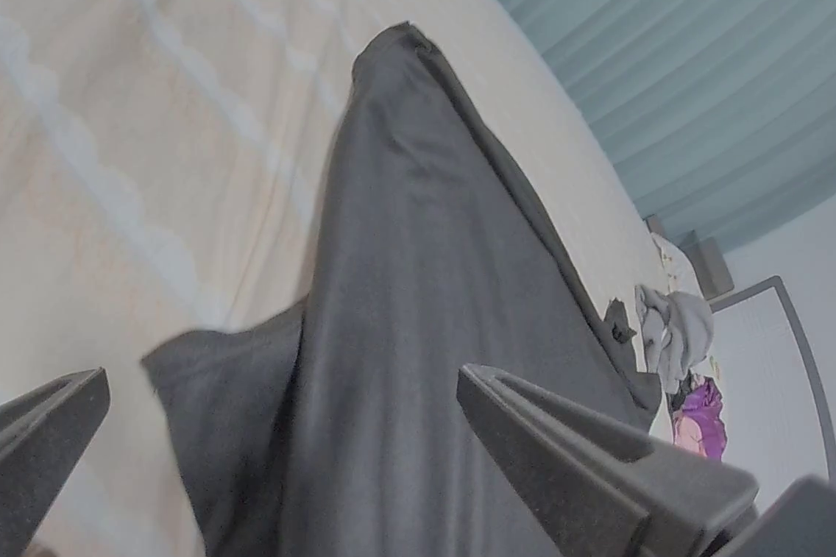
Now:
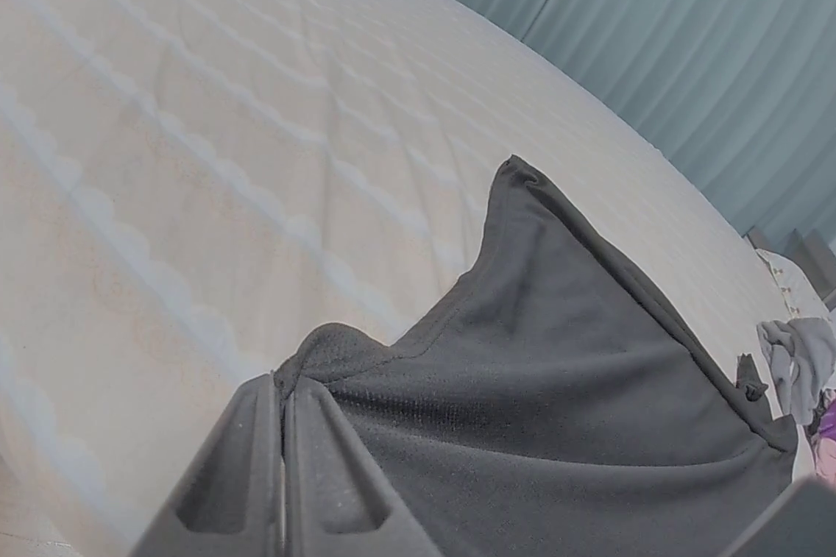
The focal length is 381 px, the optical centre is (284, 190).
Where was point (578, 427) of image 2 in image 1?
[404, 256]
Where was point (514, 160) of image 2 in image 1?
[409, 26]
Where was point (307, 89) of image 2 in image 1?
out of view
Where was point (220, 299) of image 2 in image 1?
[26, 17]
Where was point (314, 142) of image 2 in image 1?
out of view
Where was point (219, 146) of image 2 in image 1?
out of view
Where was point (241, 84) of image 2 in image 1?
out of view
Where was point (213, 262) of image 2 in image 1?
out of view
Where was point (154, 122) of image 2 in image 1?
out of view
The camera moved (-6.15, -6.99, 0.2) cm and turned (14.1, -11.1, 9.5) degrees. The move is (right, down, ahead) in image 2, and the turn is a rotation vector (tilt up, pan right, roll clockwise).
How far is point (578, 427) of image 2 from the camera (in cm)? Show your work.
In image 1: (404, 256)
Lens distortion: too large to triangulate
Depth ≈ 16.0 cm
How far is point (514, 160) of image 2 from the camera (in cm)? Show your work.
In image 1: (409, 26)
Lens distortion: too large to triangulate
Depth ≈ 34.7 cm
